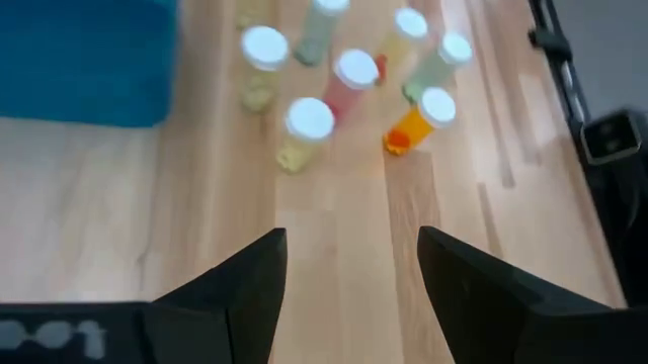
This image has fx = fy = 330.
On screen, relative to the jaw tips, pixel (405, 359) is lower.
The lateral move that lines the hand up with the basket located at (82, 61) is 17.6 cm to the left.
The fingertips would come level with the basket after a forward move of 13.9 cm.
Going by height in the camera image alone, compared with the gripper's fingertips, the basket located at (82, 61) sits higher.
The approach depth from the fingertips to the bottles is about 12.4 cm.
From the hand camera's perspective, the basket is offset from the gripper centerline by 5.9 cm up.
